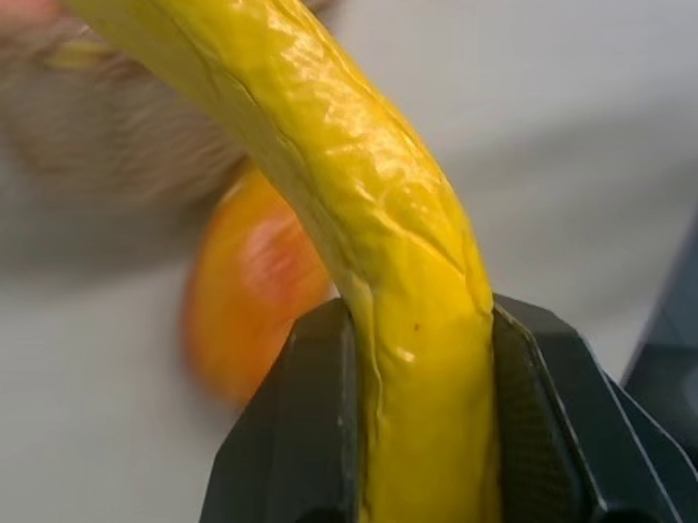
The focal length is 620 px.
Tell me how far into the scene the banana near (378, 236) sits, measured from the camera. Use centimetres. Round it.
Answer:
8 cm
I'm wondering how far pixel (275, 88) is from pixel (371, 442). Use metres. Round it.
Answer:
0.05 m
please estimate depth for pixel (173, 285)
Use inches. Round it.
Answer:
10 in
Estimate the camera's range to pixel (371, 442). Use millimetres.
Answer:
78 mm
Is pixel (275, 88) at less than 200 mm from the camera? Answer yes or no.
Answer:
yes
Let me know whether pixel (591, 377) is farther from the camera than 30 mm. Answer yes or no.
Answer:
yes
